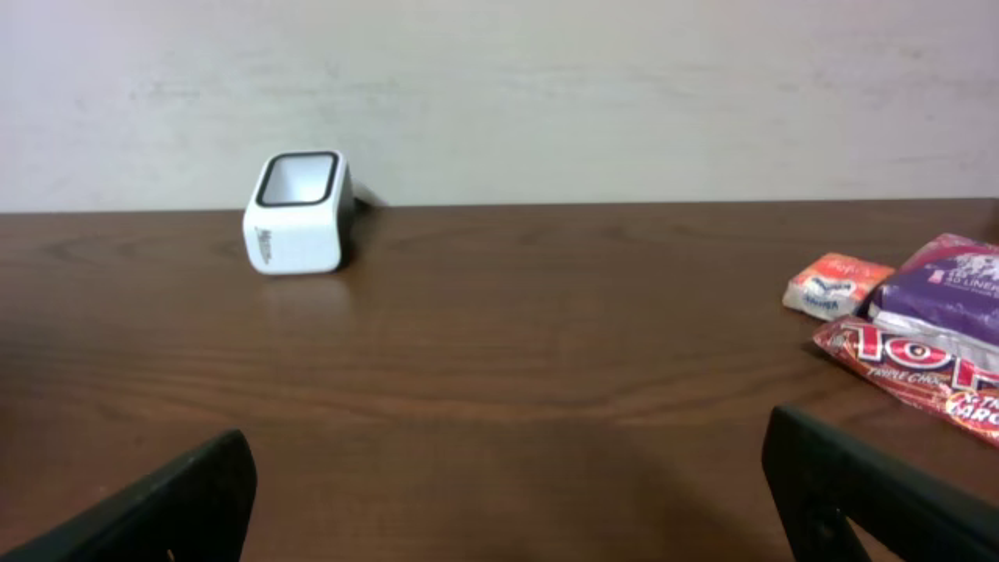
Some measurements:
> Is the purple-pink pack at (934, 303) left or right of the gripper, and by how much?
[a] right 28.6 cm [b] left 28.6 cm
a
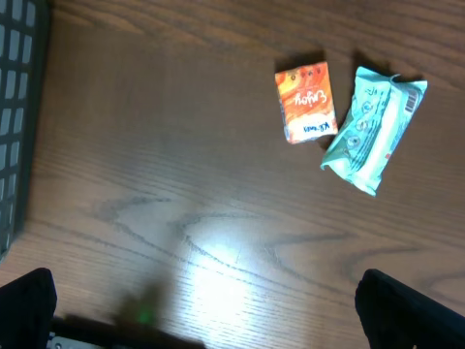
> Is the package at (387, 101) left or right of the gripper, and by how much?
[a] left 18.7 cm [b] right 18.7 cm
b
